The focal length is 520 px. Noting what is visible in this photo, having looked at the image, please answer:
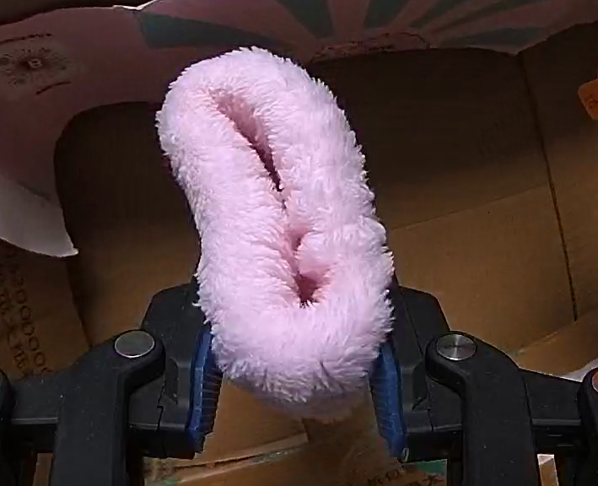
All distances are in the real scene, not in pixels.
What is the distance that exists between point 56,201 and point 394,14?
13.5cm

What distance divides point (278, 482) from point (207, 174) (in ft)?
0.430

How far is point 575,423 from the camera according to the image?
2.77 inches

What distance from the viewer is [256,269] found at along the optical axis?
8.8 cm

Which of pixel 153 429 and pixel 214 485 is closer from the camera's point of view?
pixel 153 429

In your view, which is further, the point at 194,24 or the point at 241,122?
the point at 194,24

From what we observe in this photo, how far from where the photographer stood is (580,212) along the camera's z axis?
22.4cm

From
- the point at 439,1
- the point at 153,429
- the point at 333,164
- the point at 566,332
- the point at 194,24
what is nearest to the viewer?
the point at 153,429

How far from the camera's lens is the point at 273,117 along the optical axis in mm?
98

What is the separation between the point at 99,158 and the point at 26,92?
48 millimetres

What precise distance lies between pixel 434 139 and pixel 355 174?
0.126 metres

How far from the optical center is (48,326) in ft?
0.521

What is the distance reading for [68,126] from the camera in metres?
0.186

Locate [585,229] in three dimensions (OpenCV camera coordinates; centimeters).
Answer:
(13.8, 0.0, 22.5)

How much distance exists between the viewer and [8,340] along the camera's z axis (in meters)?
0.133

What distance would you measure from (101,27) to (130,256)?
0.327 feet

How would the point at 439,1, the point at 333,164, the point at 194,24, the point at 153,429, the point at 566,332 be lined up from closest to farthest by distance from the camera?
the point at 153,429 < the point at 333,164 < the point at 194,24 < the point at 439,1 < the point at 566,332

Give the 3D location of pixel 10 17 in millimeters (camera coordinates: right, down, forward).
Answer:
(-71, -51, 104)

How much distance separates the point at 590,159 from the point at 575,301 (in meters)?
0.069

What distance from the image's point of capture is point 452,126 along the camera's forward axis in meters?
0.210

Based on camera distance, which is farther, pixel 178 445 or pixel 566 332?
pixel 566 332

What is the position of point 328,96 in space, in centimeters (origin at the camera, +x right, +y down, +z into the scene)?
(0.6, -3.0, 10.3)

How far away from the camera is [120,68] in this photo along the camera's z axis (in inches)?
5.89
